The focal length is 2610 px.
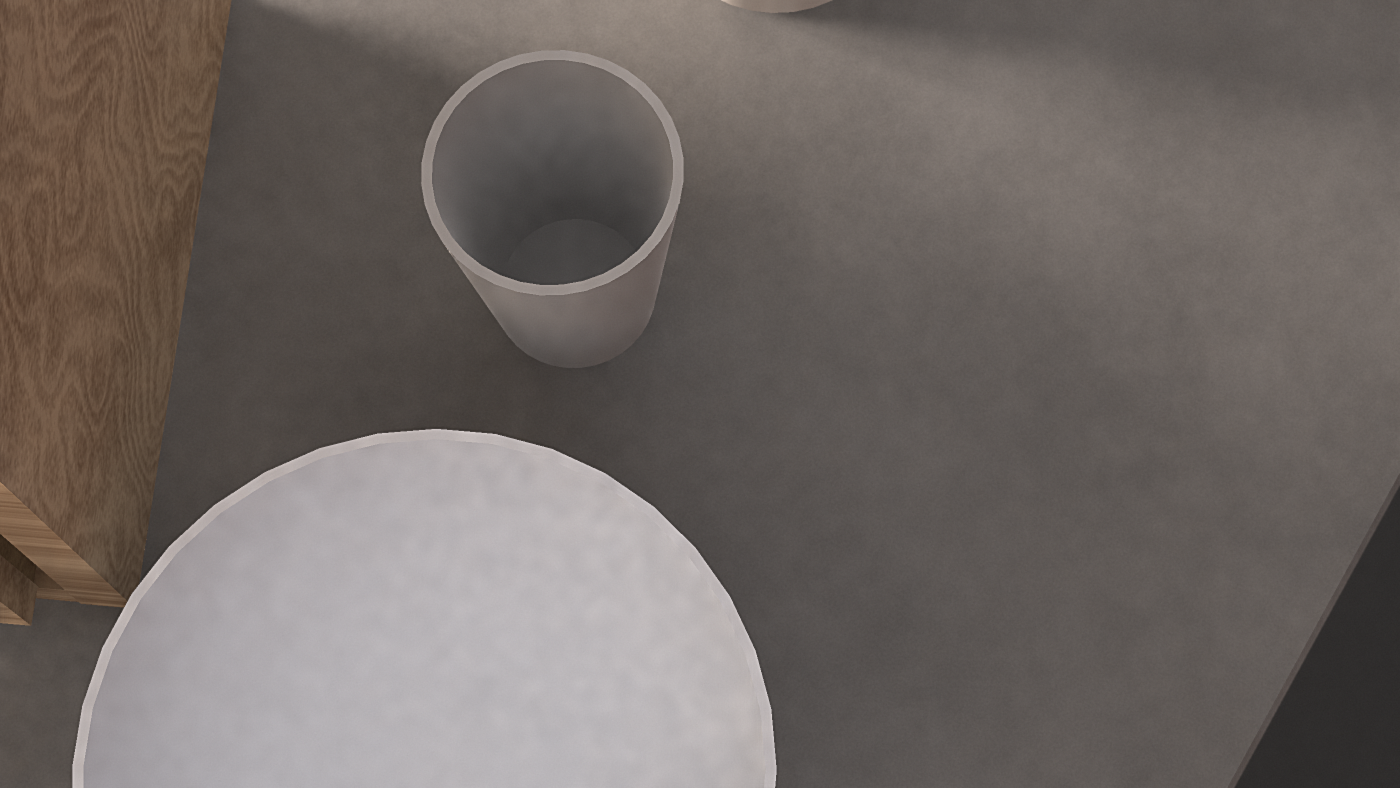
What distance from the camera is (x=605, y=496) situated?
73.5 cm

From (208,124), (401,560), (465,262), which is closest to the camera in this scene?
(465,262)

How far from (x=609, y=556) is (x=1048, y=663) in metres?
0.14

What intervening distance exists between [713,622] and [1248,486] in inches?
7.10

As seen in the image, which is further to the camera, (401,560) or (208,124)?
(208,124)

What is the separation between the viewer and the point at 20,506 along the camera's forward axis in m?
0.67

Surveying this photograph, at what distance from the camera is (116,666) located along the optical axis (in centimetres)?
72.1

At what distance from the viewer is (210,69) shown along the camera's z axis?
32.72 inches

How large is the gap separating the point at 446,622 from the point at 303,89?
0.605 ft

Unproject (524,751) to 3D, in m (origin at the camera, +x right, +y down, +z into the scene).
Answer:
(-0.052, 0.106, 0.775)

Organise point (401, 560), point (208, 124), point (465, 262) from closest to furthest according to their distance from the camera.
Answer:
point (465, 262) → point (401, 560) → point (208, 124)

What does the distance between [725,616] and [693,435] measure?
0.10 m

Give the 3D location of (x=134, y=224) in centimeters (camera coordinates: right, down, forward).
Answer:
(-16.4, -4.9, 75.5)

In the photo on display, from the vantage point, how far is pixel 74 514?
0.72 metres

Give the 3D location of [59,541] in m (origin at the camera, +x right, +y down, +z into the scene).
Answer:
(-0.174, 0.040, 0.710)

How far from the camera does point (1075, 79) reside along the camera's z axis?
839 millimetres

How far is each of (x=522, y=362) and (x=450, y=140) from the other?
10.1 cm

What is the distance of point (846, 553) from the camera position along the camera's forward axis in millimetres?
795

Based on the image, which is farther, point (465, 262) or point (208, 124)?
point (208, 124)

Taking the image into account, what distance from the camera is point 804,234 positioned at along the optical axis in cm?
82.5

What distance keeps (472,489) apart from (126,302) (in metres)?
0.11

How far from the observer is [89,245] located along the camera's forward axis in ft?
2.33

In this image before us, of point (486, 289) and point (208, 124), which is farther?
point (208, 124)
